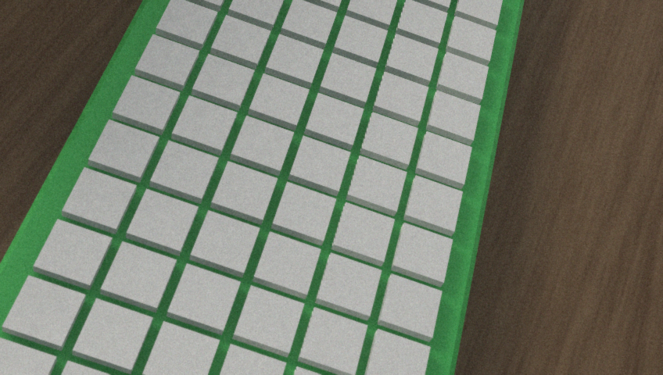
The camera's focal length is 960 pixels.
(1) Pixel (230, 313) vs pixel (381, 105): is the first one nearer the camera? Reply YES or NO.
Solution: YES.
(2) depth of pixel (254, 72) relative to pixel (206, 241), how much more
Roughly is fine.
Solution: 4 centimeters.
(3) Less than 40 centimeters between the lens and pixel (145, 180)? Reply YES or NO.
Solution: YES.
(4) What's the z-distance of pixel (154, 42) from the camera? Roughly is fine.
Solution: 31 centimeters.
